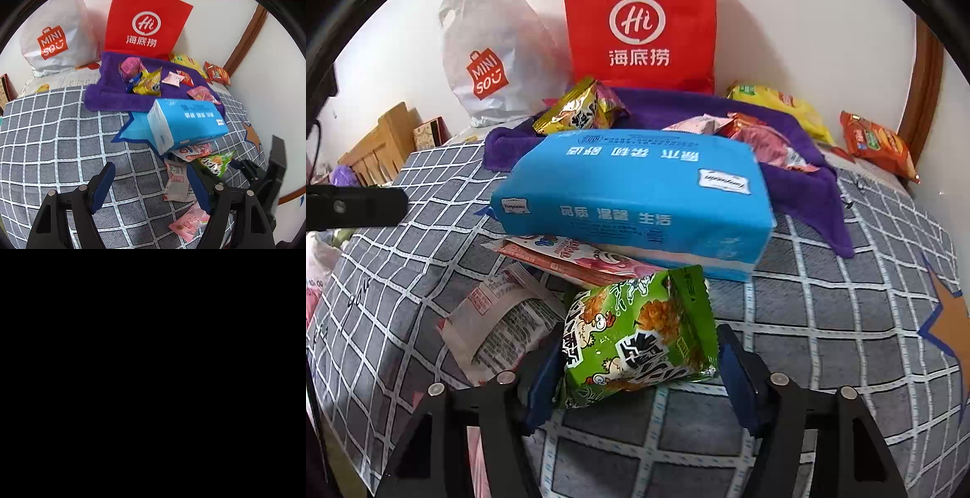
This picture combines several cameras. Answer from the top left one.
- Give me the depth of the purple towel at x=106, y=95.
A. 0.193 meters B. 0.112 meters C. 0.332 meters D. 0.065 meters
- A. 0.193 meters
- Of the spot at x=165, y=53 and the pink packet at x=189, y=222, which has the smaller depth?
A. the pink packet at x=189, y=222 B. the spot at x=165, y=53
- A. the pink packet at x=189, y=222
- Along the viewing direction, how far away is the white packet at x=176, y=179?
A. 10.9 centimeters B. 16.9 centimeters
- B. 16.9 centimeters
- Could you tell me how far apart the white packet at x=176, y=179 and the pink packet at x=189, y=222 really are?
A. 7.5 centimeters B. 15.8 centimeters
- A. 7.5 centimeters
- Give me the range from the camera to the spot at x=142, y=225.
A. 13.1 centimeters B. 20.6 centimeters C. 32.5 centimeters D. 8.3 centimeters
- A. 13.1 centimeters
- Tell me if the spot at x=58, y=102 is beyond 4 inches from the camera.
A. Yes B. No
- A. Yes
